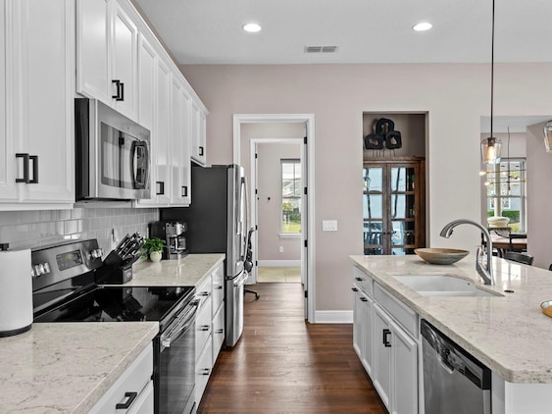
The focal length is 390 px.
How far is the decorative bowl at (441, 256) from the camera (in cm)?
279.5
